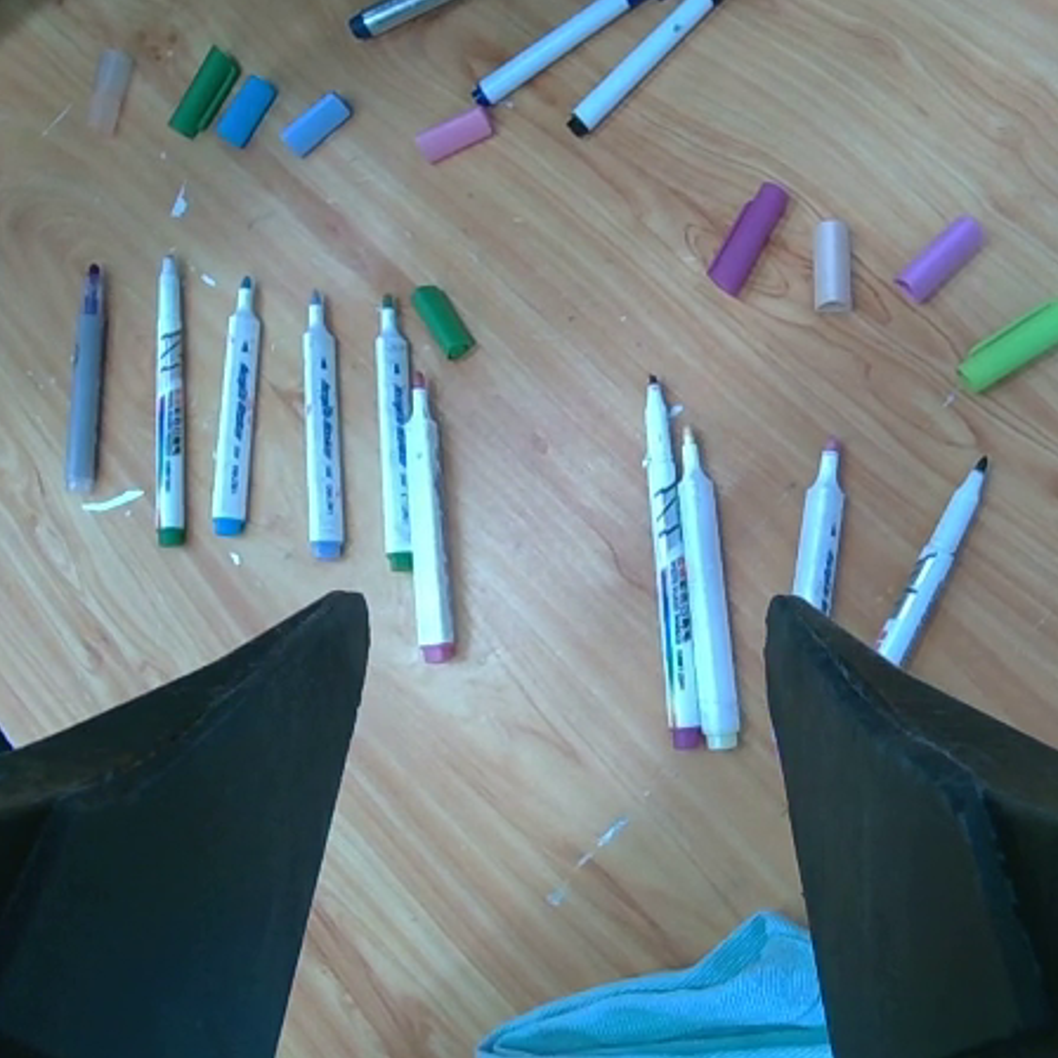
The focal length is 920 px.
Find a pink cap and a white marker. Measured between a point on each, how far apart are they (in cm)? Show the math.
Pink cap: pixel (464, 128), depth ≈ 36.9 cm
White marker: pixel (239, 381), depth ≈ 38.4 cm
Offset across the image ≈ 13.9 cm
Depth offset = 38.4 − 36.9 = 1.5 cm
Straight-line distance = √(offset across the image² + depth offset²) = √(13.9² + 1.5²) = 14.0 cm
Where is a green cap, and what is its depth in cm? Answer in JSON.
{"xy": [1052, 322], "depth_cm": 29.7}
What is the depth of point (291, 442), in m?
0.383
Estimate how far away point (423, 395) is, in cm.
36.1
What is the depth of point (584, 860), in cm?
32.7
